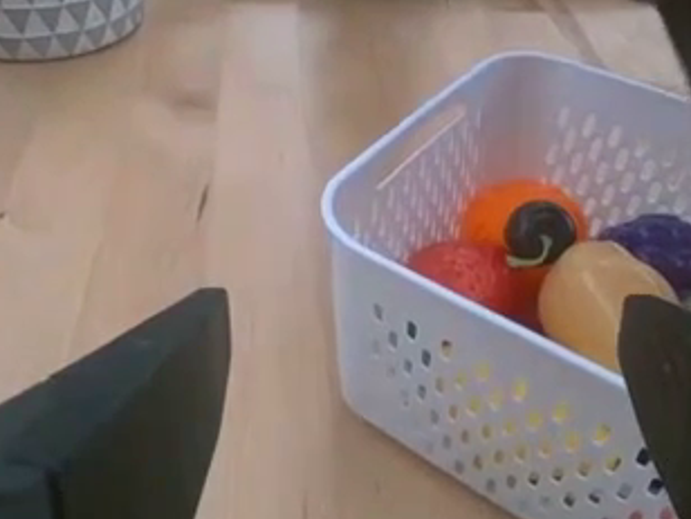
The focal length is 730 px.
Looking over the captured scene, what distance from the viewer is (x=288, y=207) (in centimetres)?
34.7

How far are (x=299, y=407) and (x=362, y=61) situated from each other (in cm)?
26.9

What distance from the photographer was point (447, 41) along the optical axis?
491 millimetres

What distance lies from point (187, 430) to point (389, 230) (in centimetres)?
17.3

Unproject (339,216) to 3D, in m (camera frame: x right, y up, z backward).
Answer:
(-0.002, 0.013, -0.219)

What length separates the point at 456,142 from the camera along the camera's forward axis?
27.8 centimetres

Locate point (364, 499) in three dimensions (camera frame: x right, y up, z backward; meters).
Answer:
(0.006, -0.077, -0.238)

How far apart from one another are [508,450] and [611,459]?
3.2cm

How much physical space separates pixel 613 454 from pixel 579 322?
5.7cm

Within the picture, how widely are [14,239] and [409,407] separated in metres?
0.19

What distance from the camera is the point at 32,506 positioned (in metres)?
0.05

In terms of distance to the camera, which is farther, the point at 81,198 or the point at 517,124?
the point at 81,198

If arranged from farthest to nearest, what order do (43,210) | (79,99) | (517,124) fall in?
(79,99) > (43,210) > (517,124)

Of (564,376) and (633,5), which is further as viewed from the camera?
(633,5)

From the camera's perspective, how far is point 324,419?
26.0 centimetres

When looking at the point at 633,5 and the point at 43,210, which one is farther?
the point at 633,5

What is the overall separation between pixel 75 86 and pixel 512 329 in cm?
33.0

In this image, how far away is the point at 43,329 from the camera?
28.2cm

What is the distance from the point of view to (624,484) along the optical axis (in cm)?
19.1

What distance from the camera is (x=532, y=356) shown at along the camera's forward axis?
183 mm

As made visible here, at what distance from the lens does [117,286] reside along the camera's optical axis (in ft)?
0.99

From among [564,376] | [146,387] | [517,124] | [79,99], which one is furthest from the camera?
[79,99]

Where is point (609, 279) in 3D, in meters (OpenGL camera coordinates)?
(0.086, -0.006, -0.235)
